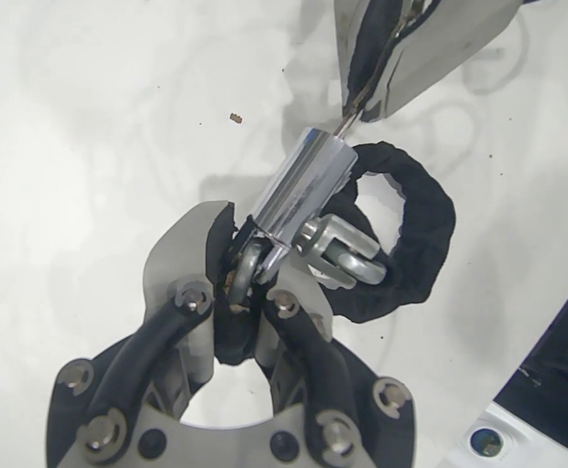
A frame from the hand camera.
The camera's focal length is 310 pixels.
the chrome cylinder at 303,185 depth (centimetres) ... 9.9
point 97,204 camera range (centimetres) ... 25.8
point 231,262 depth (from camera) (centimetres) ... 10.3
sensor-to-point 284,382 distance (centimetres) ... 8.3
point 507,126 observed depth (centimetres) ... 25.3
